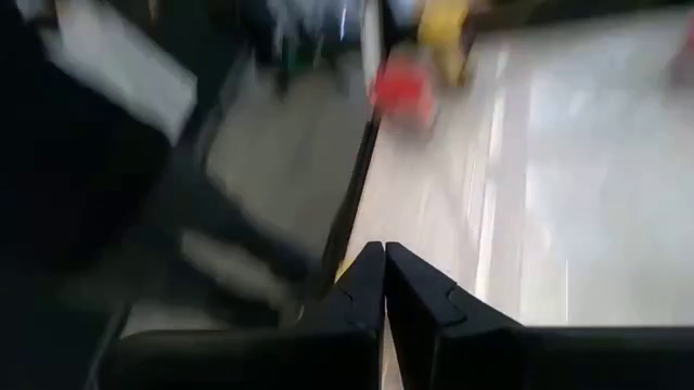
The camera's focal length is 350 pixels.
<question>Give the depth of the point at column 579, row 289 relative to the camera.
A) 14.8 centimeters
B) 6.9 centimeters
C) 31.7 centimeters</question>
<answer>C)</answer>
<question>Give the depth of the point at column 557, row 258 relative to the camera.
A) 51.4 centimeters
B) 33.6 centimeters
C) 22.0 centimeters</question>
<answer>B)</answer>
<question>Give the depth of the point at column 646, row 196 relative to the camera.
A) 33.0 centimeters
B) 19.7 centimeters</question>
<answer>A)</answer>
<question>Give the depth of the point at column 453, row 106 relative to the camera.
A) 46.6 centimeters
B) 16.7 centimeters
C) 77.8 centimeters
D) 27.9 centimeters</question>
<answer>A)</answer>
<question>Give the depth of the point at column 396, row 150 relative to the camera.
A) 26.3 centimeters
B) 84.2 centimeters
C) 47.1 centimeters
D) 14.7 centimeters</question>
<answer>C)</answer>
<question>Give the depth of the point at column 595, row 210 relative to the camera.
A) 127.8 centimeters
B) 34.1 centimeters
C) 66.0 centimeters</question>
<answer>B)</answer>
